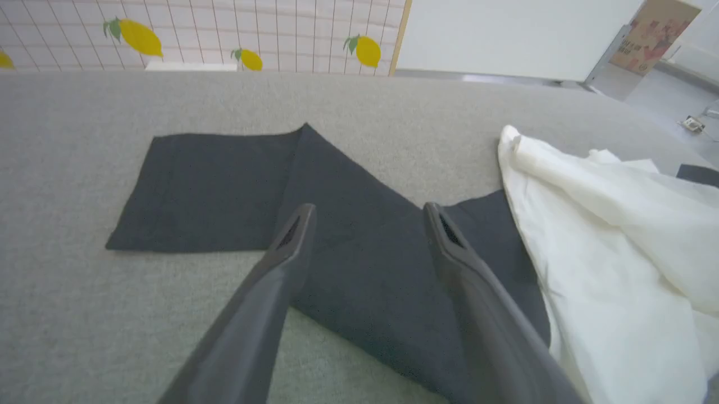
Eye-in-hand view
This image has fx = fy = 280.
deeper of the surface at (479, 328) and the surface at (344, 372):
the surface at (344, 372)
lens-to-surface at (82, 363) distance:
11.0 cm
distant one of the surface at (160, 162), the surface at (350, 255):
the surface at (160, 162)
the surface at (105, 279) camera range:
13.4 cm
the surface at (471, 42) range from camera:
106.3 cm
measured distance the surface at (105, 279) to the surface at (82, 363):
3.9 cm
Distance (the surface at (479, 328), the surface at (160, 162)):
21.4 cm
